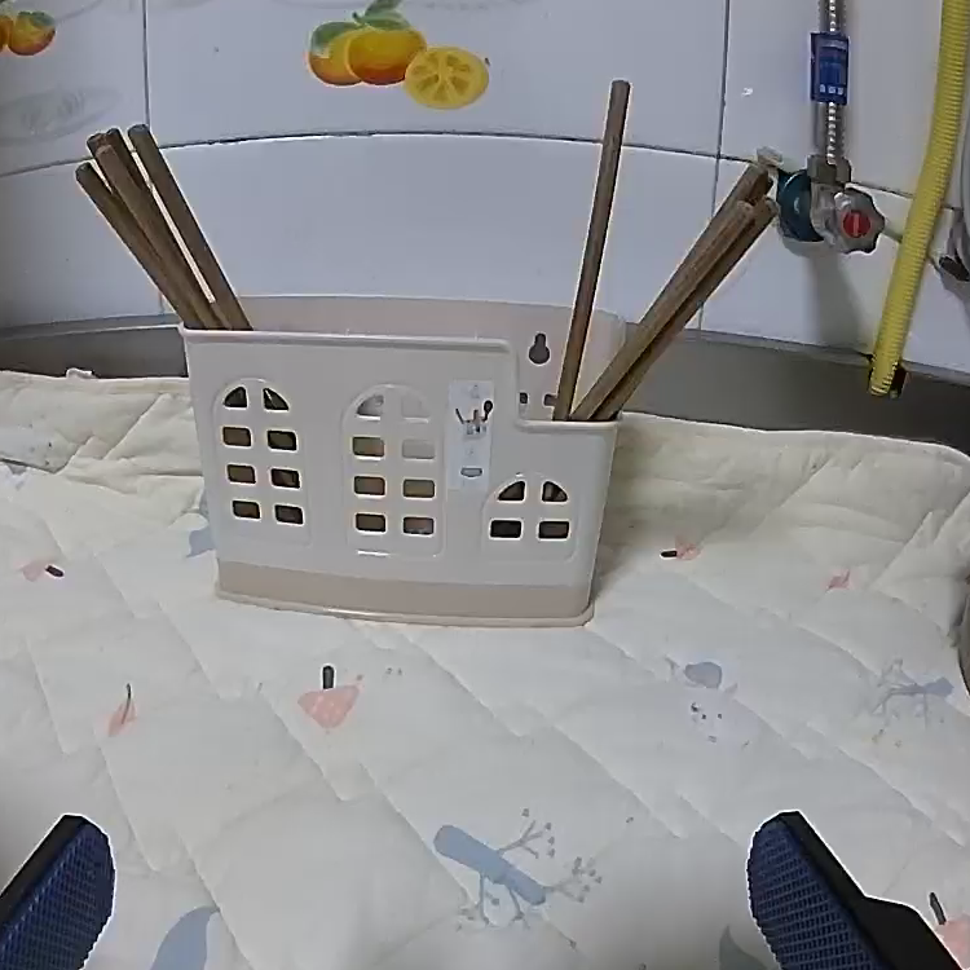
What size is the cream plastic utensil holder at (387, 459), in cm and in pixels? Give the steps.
Actual size ≈ 18.8 cm
Opposite edges: (200, 452), (610, 467)
Apparent size = √((610 − 200)² + (467 − 452)²) = 410 px
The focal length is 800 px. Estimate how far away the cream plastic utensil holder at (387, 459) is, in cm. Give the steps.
Depth = focal length × actual size / apparent size = 800 × 18.8 / 410 = 36.7 cm
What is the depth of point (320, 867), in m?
0.270
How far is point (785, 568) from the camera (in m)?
0.432
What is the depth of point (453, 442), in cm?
33.6
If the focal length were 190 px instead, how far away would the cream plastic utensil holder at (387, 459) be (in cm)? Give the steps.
Depth = focal length × actual size / apparent size = 190 × 18.8 / 410 = 8.7 cm
